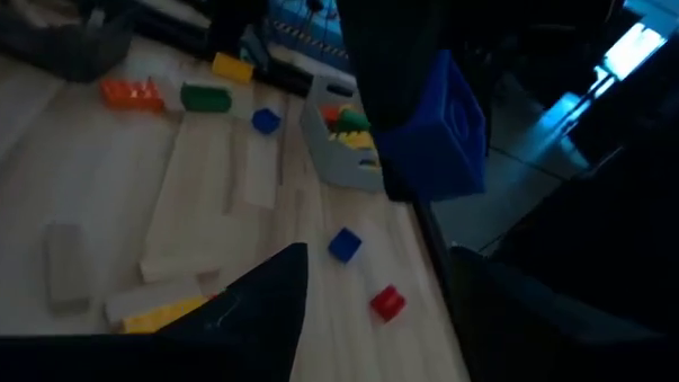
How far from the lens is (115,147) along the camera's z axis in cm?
42.5

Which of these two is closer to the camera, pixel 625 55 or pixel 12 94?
pixel 12 94

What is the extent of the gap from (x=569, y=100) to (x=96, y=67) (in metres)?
4.640

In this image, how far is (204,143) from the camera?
1.632 ft

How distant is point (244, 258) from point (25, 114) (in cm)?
28.1

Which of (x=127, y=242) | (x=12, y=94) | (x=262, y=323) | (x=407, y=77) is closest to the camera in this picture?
(x=262, y=323)

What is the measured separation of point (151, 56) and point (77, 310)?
41.9 centimetres

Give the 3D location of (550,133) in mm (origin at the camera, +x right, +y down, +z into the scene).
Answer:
(2400, -653, 4102)

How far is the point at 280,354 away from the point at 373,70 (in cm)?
7.7

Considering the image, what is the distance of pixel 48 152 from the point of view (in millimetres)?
381

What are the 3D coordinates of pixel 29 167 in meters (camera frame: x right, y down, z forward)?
(-0.302, -0.023, 0.360)

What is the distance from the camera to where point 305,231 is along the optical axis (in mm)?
478

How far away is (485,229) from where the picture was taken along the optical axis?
2353 millimetres

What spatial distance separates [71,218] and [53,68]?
225 millimetres

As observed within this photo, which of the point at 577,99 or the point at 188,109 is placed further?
the point at 577,99

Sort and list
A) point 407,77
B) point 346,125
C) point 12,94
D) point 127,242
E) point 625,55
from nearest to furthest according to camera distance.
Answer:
1. point 407,77
2. point 127,242
3. point 12,94
4. point 346,125
5. point 625,55

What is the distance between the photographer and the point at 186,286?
33.7cm

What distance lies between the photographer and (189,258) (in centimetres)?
36.1

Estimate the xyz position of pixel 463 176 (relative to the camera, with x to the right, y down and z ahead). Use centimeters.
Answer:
(3.7, -0.4, 10.7)

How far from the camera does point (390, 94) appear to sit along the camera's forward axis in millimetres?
99

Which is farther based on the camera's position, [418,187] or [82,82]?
[82,82]

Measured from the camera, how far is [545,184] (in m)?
3.435
